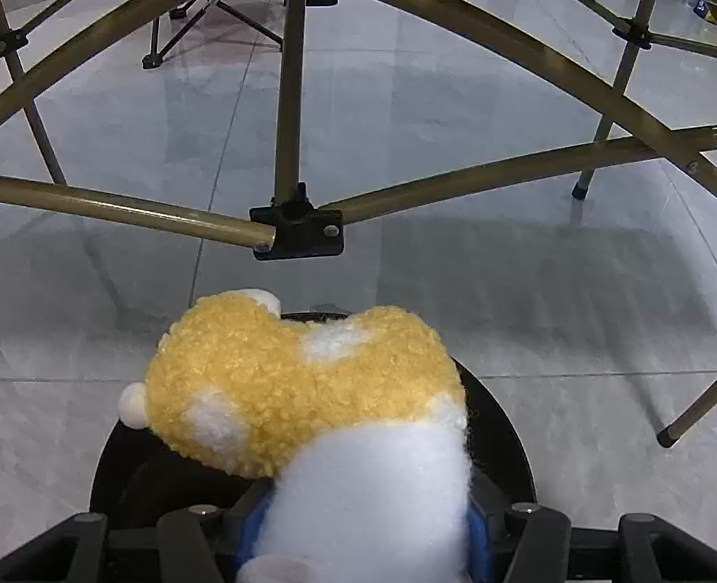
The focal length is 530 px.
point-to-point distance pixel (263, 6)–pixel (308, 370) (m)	1.375
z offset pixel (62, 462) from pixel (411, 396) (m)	0.357
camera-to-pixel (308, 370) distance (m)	0.136
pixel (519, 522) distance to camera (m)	0.099
